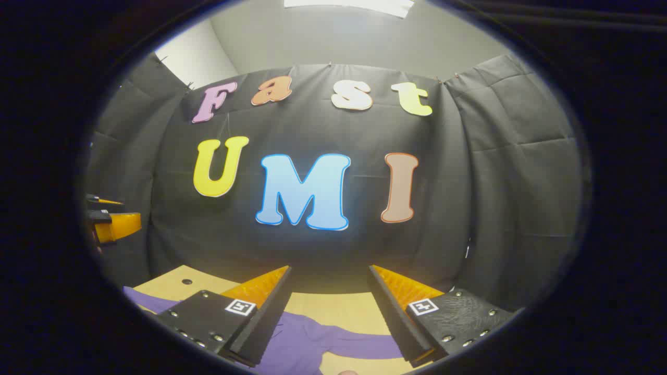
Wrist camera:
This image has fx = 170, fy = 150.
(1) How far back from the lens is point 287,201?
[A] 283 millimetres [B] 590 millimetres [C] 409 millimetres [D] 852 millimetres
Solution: [B] 590 millimetres
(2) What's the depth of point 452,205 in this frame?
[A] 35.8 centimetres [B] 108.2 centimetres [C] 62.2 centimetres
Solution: [C] 62.2 centimetres
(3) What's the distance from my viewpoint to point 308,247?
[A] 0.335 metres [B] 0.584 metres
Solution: [B] 0.584 metres
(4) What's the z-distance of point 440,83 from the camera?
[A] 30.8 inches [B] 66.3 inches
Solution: [A] 30.8 inches
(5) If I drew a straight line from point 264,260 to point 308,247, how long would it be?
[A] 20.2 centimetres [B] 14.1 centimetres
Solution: [A] 20.2 centimetres
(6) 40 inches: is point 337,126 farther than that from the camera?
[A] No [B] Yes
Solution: [A] No
